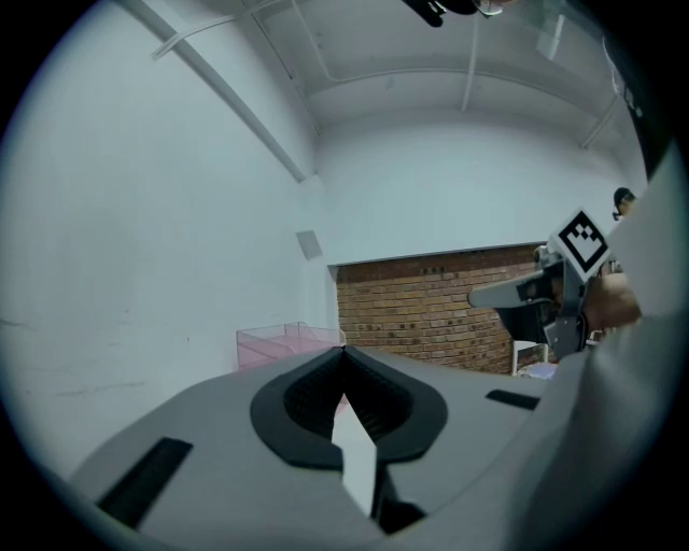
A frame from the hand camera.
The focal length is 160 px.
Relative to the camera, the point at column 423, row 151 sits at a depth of 114.2 cm.
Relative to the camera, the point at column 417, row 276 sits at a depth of 117.2 cm.
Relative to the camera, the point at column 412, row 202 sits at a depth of 111.0 cm.
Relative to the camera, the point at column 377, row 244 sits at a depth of 114.4 cm.
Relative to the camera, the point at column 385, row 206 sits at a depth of 116.3 cm.
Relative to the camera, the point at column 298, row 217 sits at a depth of 115.2 cm.
